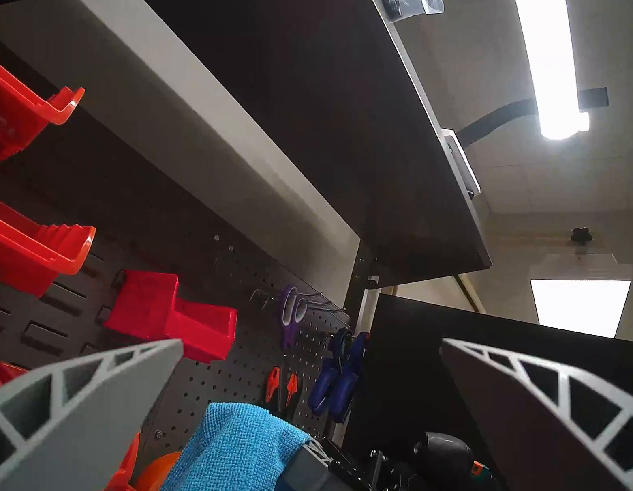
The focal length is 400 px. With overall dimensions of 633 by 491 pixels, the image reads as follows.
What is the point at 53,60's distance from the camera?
0.515 metres

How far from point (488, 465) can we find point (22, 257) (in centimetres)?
72.6

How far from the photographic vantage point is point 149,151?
0.654m

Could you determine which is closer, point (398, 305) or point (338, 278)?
point (398, 305)

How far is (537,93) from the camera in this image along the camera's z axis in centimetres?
65.3

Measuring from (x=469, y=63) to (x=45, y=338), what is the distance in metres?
1.868

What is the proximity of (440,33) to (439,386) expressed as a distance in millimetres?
1504

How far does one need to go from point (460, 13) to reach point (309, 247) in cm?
120.6

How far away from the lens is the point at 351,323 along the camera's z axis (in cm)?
99.4

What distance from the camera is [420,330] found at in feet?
2.474

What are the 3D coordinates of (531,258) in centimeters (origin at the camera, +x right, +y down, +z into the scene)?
(135.8, 8.6, 242.1)

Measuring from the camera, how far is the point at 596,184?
7.307 ft

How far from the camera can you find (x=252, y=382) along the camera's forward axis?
69.6 cm

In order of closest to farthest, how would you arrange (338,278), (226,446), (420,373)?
1. (226,446)
2. (420,373)
3. (338,278)

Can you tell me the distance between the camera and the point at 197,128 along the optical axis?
0.739 meters

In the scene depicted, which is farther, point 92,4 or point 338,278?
point 338,278

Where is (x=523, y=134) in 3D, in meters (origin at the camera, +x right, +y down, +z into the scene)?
(1.152, -0.614, 2.103)

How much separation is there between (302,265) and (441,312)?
38.3 cm

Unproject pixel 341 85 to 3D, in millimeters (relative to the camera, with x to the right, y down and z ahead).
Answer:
(36, -229, 553)

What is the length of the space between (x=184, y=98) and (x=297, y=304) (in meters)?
0.436

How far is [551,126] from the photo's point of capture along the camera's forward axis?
27.62 inches

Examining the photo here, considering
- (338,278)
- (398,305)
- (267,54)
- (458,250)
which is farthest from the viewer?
(338,278)

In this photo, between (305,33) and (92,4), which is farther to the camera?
(92,4)
